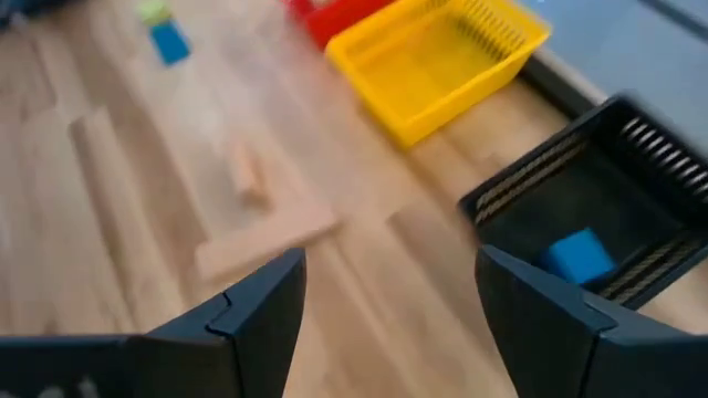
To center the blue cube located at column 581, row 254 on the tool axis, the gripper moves 140 millimetres right and 64 millimetres down.
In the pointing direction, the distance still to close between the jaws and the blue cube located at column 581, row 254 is 118 millimetres.
